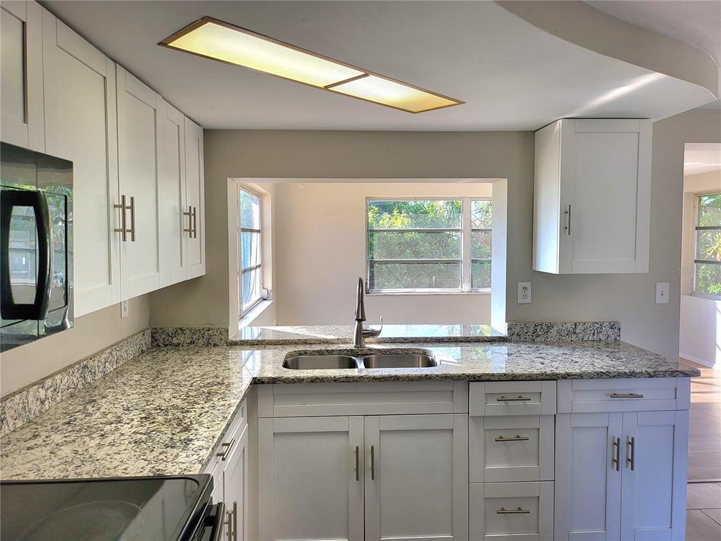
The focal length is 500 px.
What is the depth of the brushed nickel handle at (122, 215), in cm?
155.7
